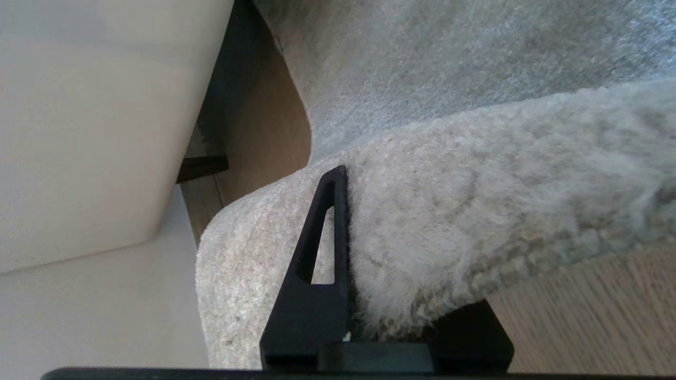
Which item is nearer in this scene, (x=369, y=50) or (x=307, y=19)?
(x=369, y=50)

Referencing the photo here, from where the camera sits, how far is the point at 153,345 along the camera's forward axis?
1.934 feet

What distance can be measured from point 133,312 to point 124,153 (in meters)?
0.372

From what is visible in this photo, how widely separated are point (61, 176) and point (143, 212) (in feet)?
0.543

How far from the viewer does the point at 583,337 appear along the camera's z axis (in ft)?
0.717

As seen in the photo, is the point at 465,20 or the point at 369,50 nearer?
the point at 465,20

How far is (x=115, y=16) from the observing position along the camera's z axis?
21.7 centimetres

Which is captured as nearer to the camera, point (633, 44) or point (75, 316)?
point (633, 44)

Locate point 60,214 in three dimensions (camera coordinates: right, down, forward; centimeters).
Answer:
(-35.0, 2.7, 42.6)

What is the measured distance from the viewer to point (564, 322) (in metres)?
0.227

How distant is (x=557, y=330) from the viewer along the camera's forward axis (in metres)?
0.231

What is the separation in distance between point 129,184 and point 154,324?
1.023 feet

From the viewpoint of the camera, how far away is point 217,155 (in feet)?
2.380

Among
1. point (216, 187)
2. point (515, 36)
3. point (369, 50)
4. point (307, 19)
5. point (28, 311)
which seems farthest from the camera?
point (216, 187)

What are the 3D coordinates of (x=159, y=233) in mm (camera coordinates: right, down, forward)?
(-354, 79, 668)

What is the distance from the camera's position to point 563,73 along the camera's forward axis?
20.8 cm

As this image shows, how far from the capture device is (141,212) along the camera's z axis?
0.511 metres

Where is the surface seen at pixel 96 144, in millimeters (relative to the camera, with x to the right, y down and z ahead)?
(-235, -47, 327)

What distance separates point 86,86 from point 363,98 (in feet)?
0.782

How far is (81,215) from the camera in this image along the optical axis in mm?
449

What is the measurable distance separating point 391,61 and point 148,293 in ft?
1.912

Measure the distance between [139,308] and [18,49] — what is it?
0.508 metres

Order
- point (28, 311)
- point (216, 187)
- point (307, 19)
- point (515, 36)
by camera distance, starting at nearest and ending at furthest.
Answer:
point (515, 36) < point (307, 19) < point (28, 311) < point (216, 187)
